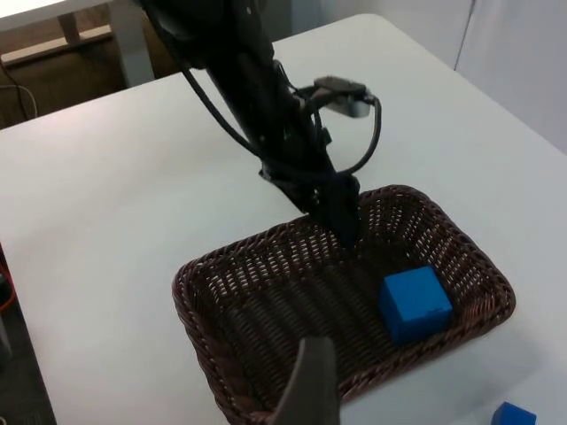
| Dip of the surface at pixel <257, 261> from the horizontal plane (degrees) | 75 |
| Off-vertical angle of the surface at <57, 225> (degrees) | 90 |
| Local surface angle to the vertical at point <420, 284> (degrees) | 89 |
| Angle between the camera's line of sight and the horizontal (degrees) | 48 |
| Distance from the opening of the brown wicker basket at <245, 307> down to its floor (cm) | 6 |
